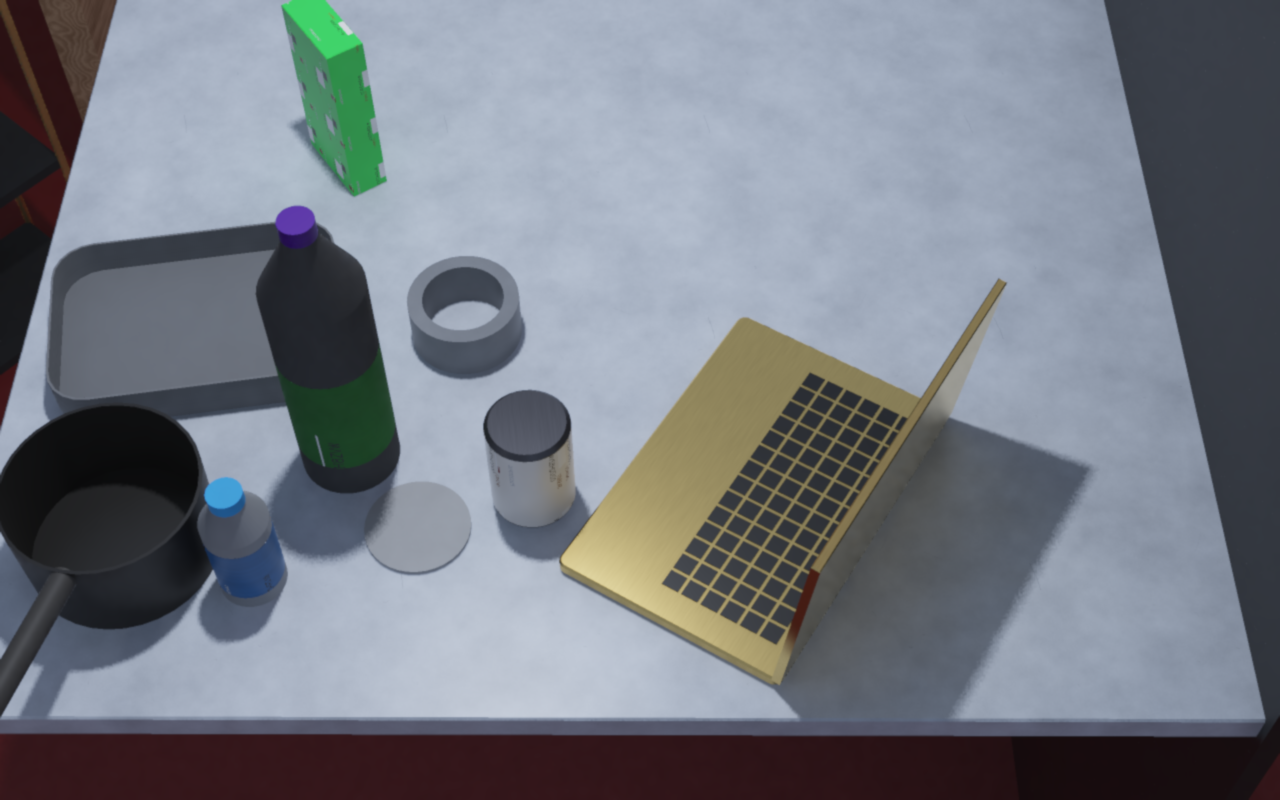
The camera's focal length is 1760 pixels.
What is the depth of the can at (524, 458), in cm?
147.3
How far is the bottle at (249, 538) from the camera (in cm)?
138.8
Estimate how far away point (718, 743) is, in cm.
243.2
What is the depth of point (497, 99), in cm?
185.0
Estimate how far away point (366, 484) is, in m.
1.553
